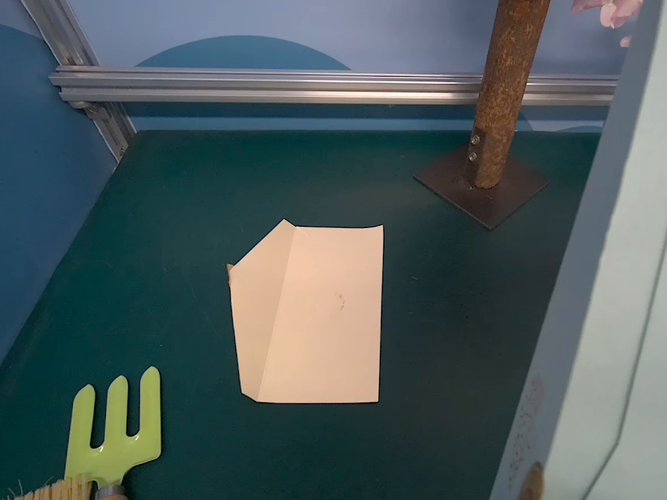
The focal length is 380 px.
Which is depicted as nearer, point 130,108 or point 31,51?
point 31,51

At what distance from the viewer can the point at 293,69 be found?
583mm

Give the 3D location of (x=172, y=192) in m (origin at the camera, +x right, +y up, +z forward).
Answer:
(-0.198, 0.065, 0.560)

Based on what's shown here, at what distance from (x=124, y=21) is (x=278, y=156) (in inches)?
8.86

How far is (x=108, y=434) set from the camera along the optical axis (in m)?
0.354

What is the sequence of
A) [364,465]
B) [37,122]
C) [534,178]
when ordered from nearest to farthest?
[364,465], [534,178], [37,122]

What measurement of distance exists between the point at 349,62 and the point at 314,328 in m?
0.359

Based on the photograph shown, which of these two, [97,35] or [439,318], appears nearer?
[439,318]

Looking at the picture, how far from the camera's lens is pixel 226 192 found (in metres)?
0.547

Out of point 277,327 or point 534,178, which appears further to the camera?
point 534,178

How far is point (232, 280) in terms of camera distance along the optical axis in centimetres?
39.1

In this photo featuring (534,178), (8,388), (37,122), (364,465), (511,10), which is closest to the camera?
(364,465)

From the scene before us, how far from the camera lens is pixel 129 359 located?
0.403 m

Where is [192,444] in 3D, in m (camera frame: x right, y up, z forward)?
(-0.114, -0.154, 0.340)

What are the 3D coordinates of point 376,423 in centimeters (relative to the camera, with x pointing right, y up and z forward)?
(3.9, -14.3, 32.4)

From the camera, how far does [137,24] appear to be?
57.3cm

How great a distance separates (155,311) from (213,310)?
5.8 centimetres

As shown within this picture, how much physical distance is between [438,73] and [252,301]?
1.291 feet

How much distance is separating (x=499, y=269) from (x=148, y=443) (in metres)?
0.370

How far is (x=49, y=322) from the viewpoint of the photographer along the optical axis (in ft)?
1.461

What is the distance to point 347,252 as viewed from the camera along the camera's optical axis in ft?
1.491

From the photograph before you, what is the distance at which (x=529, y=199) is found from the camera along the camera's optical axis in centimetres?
47.7

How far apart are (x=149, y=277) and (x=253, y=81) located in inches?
10.74
